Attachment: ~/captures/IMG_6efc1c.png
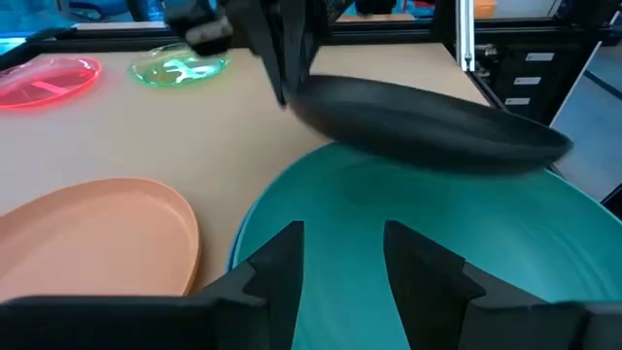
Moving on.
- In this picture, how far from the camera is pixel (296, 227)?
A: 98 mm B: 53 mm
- A
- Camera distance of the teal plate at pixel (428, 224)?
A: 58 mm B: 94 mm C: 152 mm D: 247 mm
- D
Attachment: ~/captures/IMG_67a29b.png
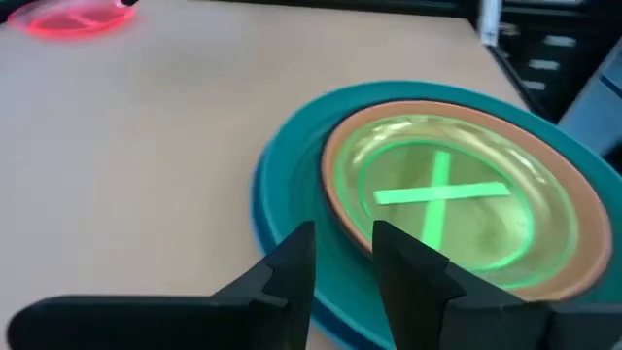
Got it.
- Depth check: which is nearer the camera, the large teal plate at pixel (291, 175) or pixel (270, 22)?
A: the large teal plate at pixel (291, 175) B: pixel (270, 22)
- A
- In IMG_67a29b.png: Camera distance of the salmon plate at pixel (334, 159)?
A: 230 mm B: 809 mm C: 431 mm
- A
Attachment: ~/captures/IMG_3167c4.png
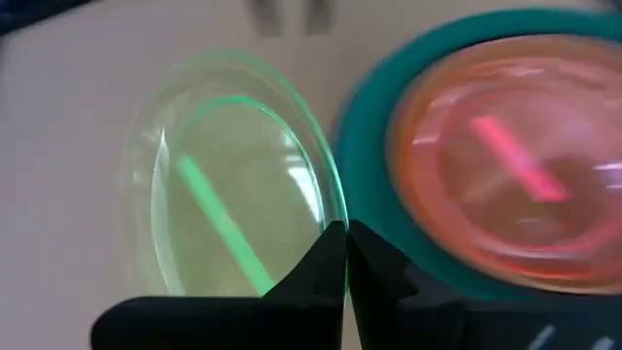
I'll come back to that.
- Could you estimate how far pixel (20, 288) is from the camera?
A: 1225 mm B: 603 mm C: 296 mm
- C
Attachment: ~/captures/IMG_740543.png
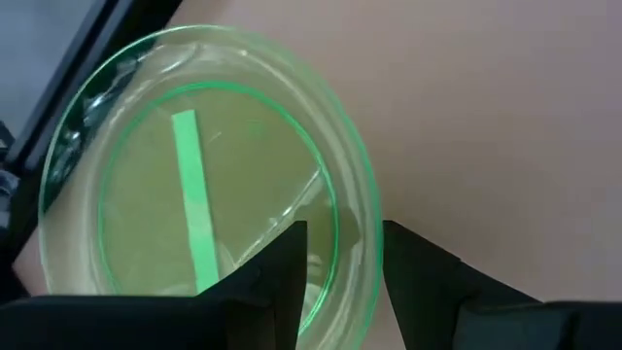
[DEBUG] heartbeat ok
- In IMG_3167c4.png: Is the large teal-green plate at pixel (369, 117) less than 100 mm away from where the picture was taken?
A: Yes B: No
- B
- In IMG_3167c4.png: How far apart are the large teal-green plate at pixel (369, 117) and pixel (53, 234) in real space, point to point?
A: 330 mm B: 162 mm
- A
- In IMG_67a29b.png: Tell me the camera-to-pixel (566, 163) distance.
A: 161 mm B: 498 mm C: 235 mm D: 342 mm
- C
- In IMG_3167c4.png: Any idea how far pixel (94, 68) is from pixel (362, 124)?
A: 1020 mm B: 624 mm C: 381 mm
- C
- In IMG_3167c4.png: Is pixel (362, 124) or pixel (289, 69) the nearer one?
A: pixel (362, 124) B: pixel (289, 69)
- A
